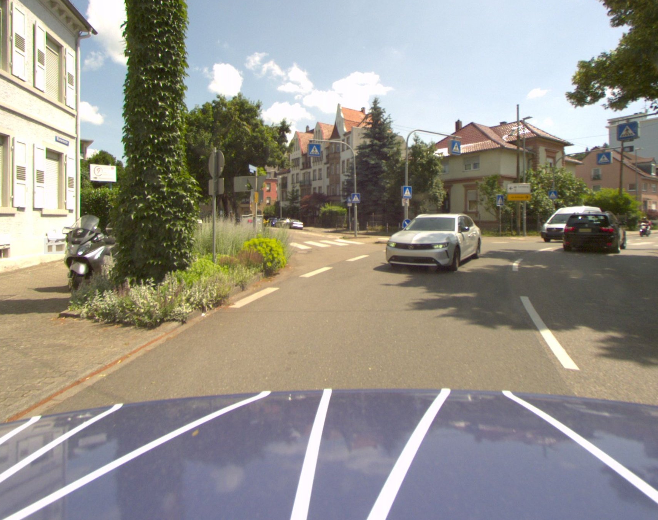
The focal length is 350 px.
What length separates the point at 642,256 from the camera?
12.8 m

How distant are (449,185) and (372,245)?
19779 millimetres

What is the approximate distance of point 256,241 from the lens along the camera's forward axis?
31.5ft

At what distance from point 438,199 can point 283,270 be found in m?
22.3

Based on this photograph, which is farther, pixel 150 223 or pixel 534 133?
pixel 534 133

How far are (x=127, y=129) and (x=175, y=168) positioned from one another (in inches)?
35.2

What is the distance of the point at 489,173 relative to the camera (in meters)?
29.9

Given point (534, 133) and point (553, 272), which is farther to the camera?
point (534, 133)

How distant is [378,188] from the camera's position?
36.1 m

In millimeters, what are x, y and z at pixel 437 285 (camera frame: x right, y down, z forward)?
(2390, 522, 7824)

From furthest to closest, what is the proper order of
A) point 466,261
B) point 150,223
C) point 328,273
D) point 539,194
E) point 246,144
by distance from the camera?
1. point 539,194
2. point 246,144
3. point 466,261
4. point 328,273
5. point 150,223

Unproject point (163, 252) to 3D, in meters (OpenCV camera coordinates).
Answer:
(-2.66, -0.14, 5.63)

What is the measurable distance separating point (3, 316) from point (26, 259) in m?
5.37

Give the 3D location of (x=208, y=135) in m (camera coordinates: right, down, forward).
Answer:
(-8.74, -8.98, 24.28)

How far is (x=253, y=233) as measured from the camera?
9622mm

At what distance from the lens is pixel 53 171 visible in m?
11.1

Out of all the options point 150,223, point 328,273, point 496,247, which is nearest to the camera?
point 150,223

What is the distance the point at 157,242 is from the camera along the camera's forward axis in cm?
563

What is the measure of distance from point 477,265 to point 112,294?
913cm

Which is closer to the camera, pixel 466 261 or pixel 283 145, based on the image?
pixel 466 261

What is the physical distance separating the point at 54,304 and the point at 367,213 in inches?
1307

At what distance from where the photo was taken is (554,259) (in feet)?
38.9

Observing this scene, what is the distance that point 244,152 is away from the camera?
84.5 feet
